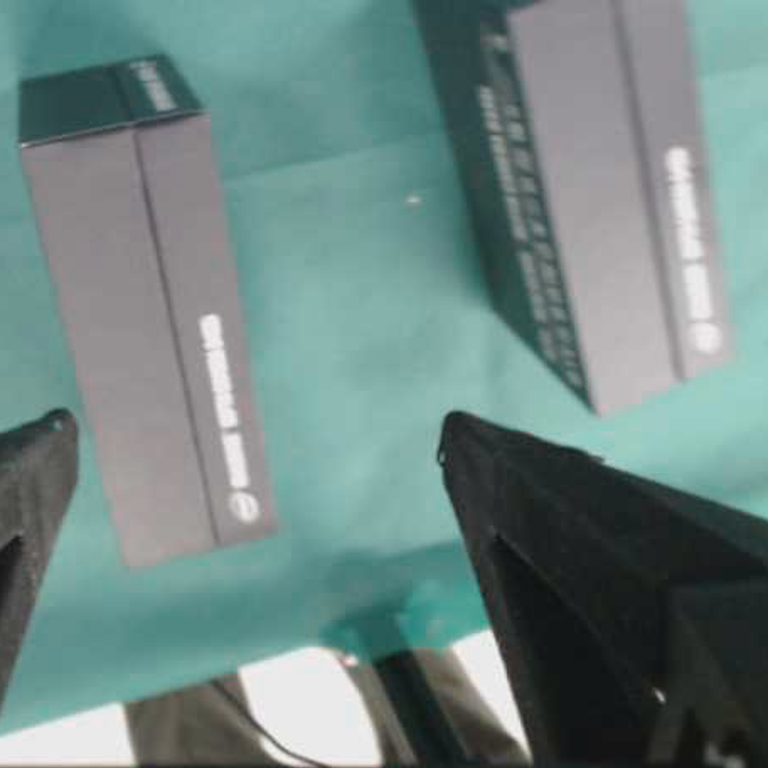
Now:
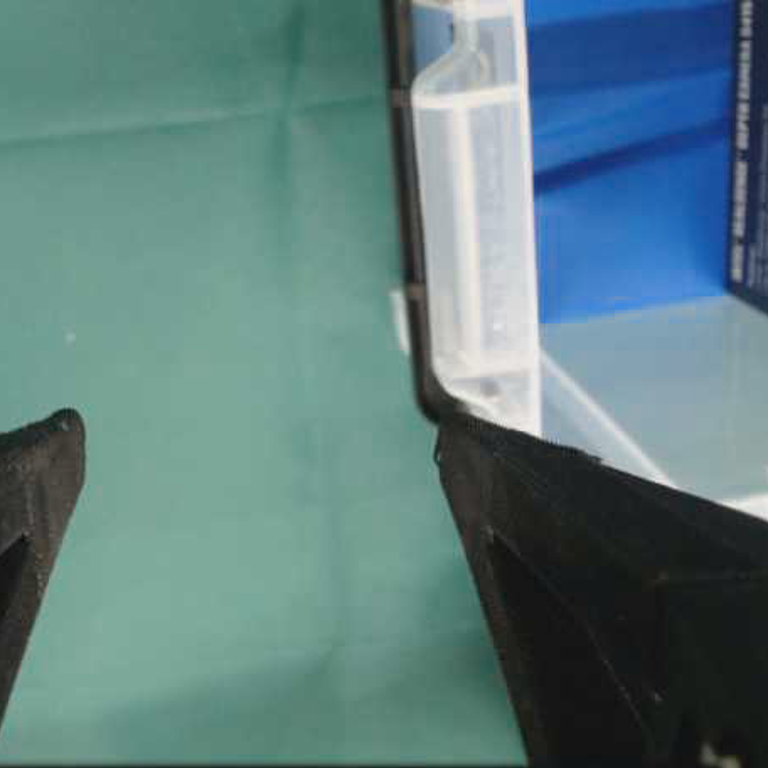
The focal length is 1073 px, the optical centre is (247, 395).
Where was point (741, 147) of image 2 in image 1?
out of view
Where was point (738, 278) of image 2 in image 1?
out of view
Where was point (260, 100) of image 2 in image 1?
out of view
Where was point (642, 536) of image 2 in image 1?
on the gripper
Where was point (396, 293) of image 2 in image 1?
out of view
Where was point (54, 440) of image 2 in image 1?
on the gripper
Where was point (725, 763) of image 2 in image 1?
on the gripper
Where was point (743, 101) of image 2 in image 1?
out of view
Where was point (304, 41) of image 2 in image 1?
out of view
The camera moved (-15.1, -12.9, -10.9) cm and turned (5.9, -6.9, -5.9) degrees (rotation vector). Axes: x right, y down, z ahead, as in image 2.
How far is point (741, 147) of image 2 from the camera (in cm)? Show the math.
Same point in image 1: out of view, so can't triangulate
Depth ≈ 39.5 cm
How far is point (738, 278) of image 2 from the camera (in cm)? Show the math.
Same point in image 1: out of view, so can't triangulate
Depth ≈ 41.2 cm
